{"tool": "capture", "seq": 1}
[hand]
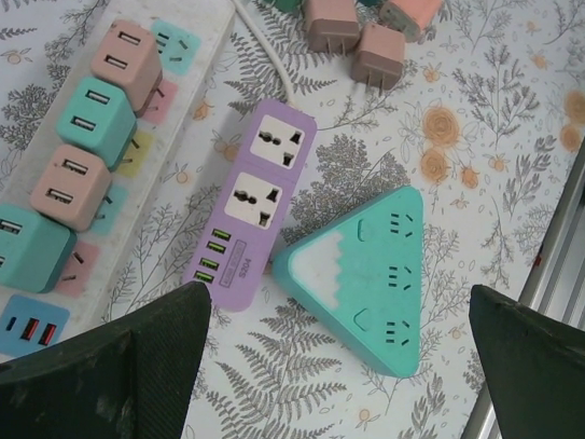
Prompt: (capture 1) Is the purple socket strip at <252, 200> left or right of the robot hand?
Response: left

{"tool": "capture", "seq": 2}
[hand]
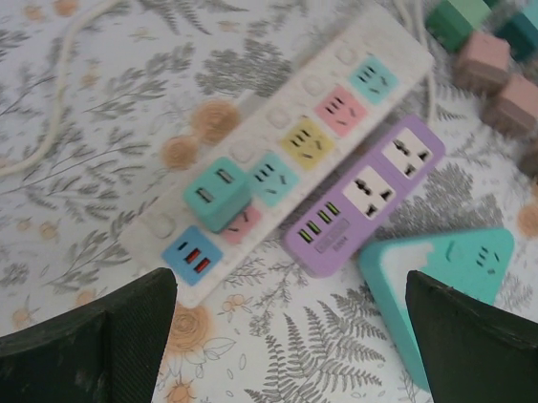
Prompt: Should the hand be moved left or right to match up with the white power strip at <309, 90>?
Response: right

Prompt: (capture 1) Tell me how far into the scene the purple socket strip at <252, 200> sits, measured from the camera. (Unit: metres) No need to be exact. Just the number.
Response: 0.31

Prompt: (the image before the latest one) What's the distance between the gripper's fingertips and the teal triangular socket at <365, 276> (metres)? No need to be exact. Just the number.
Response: 0.16

